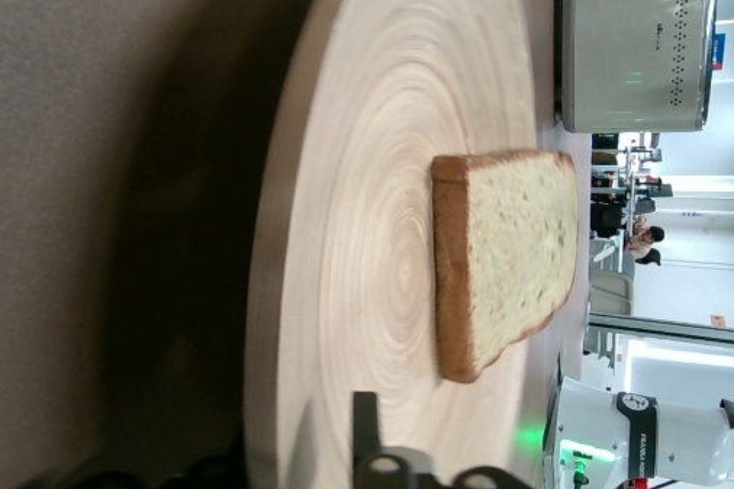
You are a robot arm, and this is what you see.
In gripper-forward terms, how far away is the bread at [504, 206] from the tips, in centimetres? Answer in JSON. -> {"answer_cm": 13.9}
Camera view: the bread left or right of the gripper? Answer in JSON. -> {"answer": "right"}
